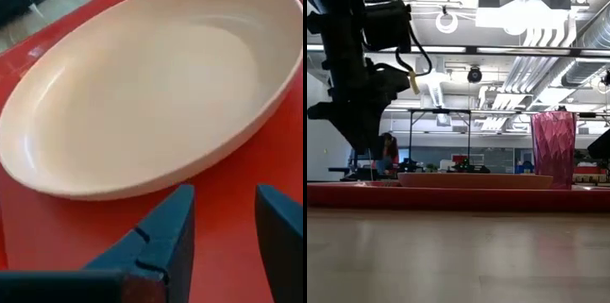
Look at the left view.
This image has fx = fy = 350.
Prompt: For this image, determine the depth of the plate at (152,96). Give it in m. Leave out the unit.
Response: 0.287

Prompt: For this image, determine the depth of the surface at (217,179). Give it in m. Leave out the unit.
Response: 0.212

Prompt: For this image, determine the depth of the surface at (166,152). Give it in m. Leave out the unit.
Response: 0.235

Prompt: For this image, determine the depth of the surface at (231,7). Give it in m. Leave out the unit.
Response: 0.302

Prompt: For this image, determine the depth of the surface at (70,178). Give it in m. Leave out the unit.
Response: 0.248

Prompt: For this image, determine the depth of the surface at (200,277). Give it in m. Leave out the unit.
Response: 0.176

